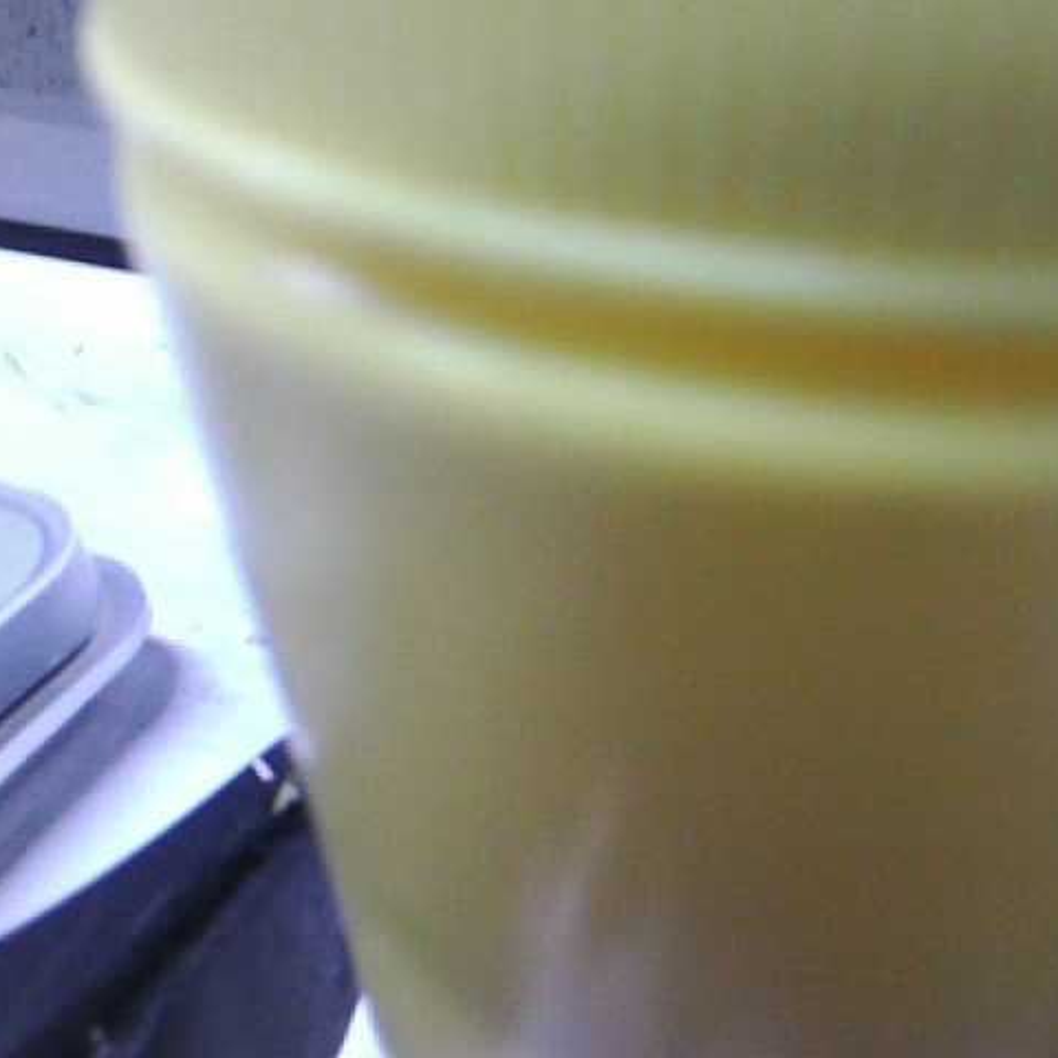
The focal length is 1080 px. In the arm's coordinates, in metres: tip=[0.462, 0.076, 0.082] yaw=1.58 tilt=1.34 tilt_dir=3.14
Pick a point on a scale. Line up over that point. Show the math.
Scale: at (34, 640)
Where the gripper would land: (682, 801)
Gap right in the picture ≈ -0.104 m
Gap up in the picture ≈ 0.058 m
Picture right, in the arm's axes = (cos(yaw), sin(yaw)) = (cos(1.58), sin(1.58)) = (-0.009, 1.000)
Picture up, in the arm's axes = (-sin(yaw), cos(yaw)) = (-1.000, -0.009)
Move = gap right · picture right + gap up · picture up = -0.104 · (-0.009, 1.000) + 0.058 · (-1.000, -0.009) = (-0.057, -0.105) m
Goal = tip + move = (0.462, 0.076) + (-0.057, -0.105) = (0.405, -0.029) m
Distance to move = √((-0.057)² + (-0.105)²) = 0.119 m
Lined up before moving (within 0.02 m)? 0.119 ≥ 0.02, so no
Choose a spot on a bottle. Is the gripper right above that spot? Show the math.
Bottle: at (794, 664)
Where the gripper would land: (682, 801)
Gap right in the picture ≈ 0.008 m
Gap up in the picture ≈ -0.015 m (measured parallel to the ground, though from here the point appears above the landing spot)
Picture right, in the arm's axes = (cos(yaw), sin(yaw)) = (cos(1.58), sin(1.58)) = (-0.009, 1.000)
Picture up, in the arm's axes = (-sin(yaw), cos(yaw)) = (-1.000, -0.009)
Move = gap right · picture right + gap up · picture up = 0.008 · (-0.009, 1.000) + (-0.015) · (-1.000, -0.009) = (0.015, 0.008) m
Goal = tip + move = (0.462, 0.076) + (0.015, 0.008) = (0.477, 0.084) m
Distance to move = √(0.015² + 0.008²) = 0.017 m
Lined up (within 0.02 m)? 0.017 < 0.02, so yes
